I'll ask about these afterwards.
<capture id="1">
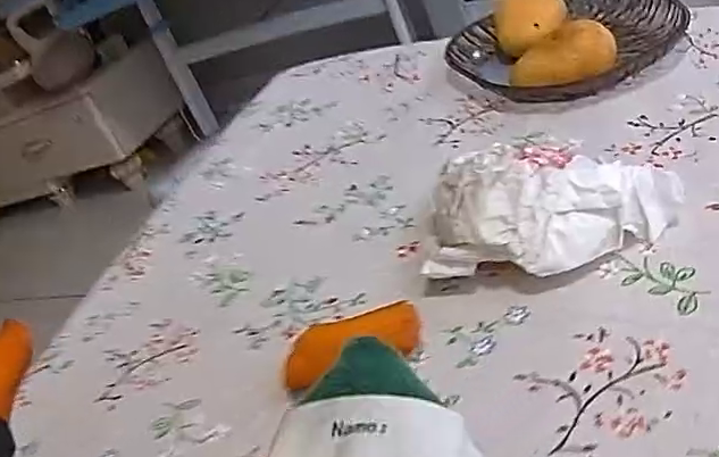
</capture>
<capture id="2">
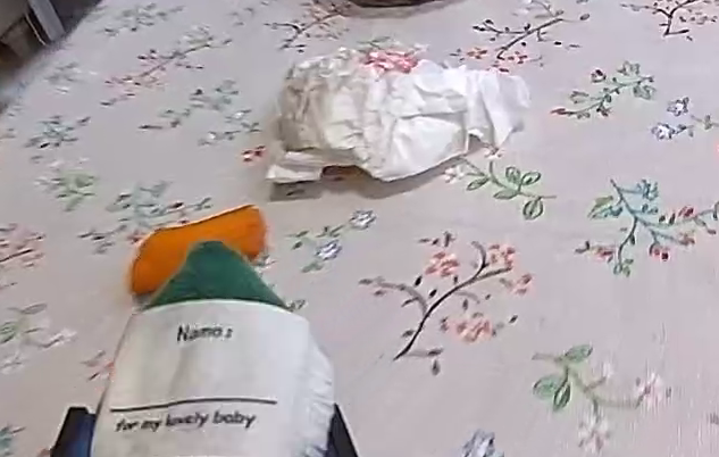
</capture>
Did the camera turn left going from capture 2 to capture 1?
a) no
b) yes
b) yes
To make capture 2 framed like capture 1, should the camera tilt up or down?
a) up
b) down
a) up
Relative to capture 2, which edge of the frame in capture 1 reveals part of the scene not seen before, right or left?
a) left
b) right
a) left
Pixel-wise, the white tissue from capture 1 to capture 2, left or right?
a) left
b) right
a) left
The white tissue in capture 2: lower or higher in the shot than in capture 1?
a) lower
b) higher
b) higher
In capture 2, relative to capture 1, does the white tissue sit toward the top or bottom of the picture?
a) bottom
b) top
b) top
